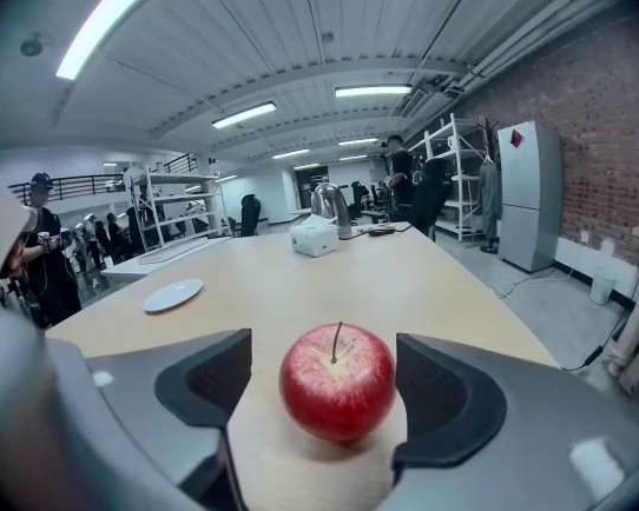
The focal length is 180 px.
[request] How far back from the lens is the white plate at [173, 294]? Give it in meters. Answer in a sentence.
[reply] From the viewpoint of this photo, the white plate at [173, 294] is 0.357 m away.
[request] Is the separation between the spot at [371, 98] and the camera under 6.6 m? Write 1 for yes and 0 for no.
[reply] 1
